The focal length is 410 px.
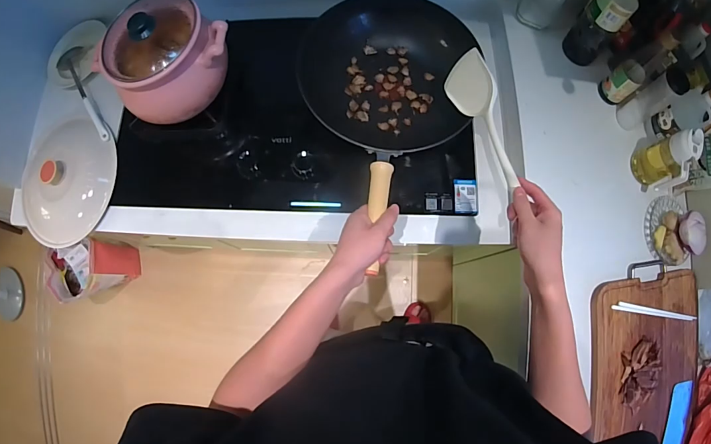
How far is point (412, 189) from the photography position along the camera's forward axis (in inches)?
30.36

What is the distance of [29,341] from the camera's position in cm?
138.3

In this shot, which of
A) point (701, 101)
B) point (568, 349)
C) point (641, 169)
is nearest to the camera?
point (568, 349)

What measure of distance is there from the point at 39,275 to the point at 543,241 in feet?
6.197

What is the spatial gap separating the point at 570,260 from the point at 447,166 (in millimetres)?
300

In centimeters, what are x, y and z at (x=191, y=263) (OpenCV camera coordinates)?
(-60.4, 15.7, 142.8)

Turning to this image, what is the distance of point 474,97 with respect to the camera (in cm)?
60.4

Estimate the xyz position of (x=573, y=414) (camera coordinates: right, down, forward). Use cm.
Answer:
(26.2, 23.2, 40.2)

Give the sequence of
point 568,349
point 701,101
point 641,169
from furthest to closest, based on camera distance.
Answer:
1. point 641,169
2. point 701,101
3. point 568,349

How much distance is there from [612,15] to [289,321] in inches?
29.05

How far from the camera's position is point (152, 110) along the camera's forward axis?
630 millimetres

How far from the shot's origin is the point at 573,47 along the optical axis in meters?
0.712

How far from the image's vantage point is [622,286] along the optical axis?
0.639m

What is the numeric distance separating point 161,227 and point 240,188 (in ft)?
0.593

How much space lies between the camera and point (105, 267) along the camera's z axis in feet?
4.089

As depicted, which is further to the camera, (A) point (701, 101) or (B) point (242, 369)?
(A) point (701, 101)

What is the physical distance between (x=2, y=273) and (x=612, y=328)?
2.222 metres

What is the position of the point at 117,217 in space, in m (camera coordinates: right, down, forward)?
(-0.489, -0.006, 0.743)

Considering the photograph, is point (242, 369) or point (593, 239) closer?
point (242, 369)

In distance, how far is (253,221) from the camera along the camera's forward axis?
2.514ft

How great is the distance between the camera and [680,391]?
1.954 feet

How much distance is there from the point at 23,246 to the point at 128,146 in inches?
48.45
